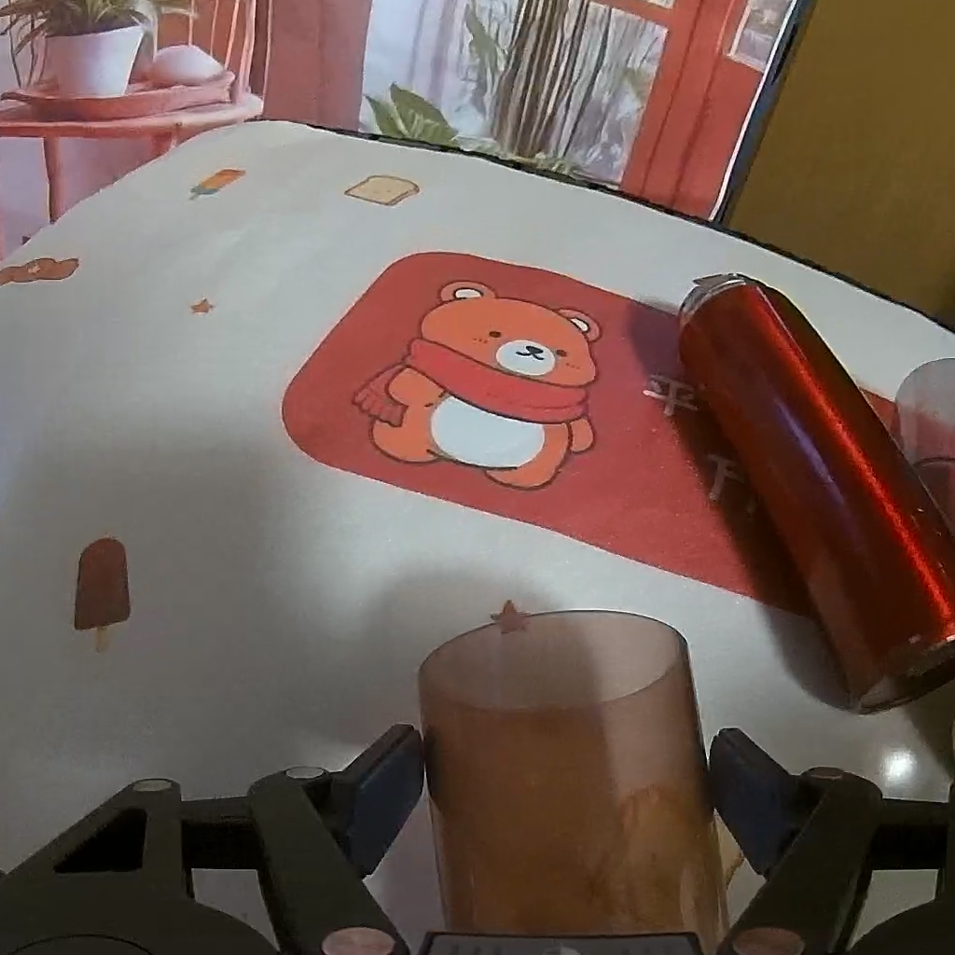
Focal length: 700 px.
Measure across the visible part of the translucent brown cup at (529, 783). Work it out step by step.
Physical size ≈ 5.2 cm
Endpoints: (430, 795), (705, 764)
Size in the image = √((705 - 430)² + (795 - 764)²) = 277 px
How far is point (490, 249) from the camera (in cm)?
35.0
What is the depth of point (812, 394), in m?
0.245
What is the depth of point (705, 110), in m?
0.538
